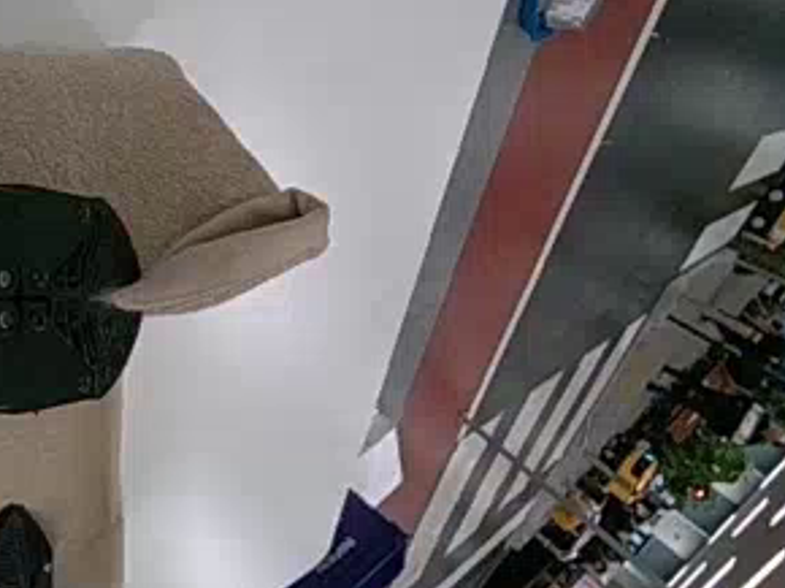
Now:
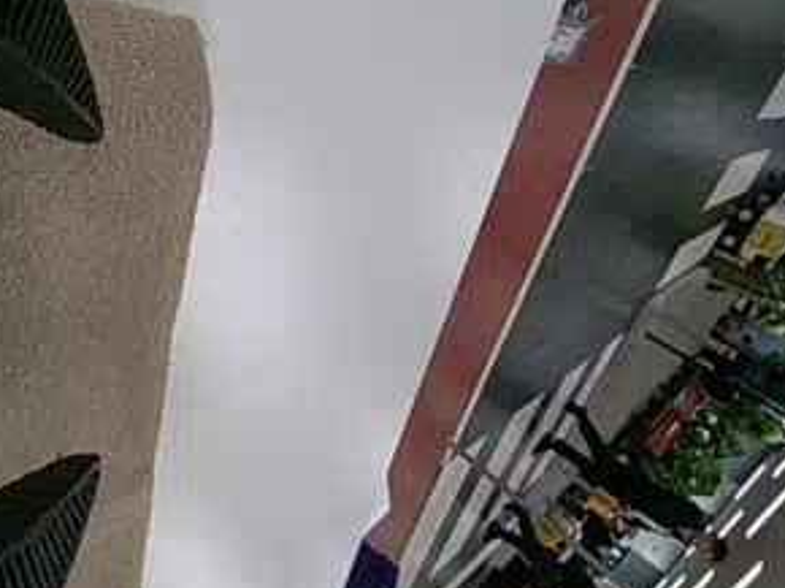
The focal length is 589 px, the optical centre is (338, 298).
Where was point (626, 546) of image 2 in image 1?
[648, 532]
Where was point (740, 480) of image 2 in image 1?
[765, 469]
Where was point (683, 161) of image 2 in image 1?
[708, 137]
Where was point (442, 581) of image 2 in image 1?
[459, 559]
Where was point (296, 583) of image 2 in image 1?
[282, 515]
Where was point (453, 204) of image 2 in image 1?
[420, 130]
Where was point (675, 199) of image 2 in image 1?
[699, 177]
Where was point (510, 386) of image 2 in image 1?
[526, 365]
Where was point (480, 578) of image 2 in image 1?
[497, 559]
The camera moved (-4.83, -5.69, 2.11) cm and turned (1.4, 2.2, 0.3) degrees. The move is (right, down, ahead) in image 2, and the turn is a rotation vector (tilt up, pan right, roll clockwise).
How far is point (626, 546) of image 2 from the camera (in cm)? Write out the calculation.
Match in image 1: (648, 532)
Lens distortion: small
With the camera's turn undone = (648, 532) rotated by (-1.4, -2.2, -0.3) degrees = (624, 543)
Disparity in y = 543 − 546 = -3 px, too small to triangulate
Depth ≈ 938.4 cm
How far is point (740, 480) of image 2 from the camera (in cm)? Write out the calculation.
Match in image 1: (765, 469)
Lens distortion: small
With the camera's turn undone = (765, 469) rotated by (-1.4, -2.2, -0.3) degrees = (735, 478)
Disparity in x = 735 − 740 = -5 px, too small to triangulate
Depth ≈ 907.9 cm
